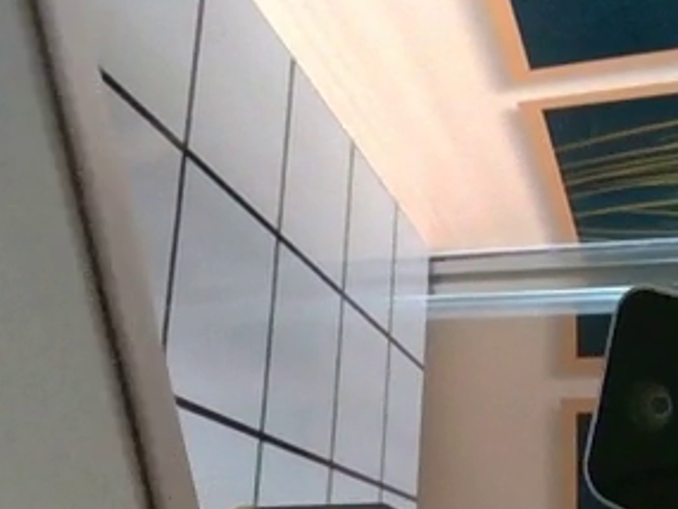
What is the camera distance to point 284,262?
1.562ft

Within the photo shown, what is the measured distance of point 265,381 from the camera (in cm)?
44.5

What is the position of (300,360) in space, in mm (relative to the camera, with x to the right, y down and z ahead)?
(-21, 55, 491)

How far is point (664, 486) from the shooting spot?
0.169 m

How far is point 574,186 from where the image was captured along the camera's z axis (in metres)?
0.642

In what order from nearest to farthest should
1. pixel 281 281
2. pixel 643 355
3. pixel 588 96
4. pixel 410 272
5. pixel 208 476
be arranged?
1. pixel 643 355
2. pixel 208 476
3. pixel 281 281
4. pixel 588 96
5. pixel 410 272

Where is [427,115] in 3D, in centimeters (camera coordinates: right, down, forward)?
(4.8, -7.8, 55.7)

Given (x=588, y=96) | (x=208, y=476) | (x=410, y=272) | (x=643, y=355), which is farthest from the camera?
(x=410, y=272)

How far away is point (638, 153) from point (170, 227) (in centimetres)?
33.5

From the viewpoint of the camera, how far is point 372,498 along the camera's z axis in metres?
0.597

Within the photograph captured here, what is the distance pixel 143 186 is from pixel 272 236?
12.4cm

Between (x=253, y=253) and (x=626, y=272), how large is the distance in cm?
38.2

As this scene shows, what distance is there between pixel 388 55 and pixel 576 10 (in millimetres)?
92

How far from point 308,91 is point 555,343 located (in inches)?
13.25

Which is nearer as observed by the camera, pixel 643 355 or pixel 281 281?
pixel 643 355

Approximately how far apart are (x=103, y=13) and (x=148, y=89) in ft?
0.121

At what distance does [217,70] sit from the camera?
0.415 metres

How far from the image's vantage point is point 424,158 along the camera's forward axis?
0.611 metres

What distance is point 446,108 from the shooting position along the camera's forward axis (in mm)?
550

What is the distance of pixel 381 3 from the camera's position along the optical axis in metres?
0.458

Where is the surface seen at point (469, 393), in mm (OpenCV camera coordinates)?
(101, 111, 759)

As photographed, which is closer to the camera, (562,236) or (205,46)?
(205,46)

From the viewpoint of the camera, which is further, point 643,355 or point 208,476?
point 208,476
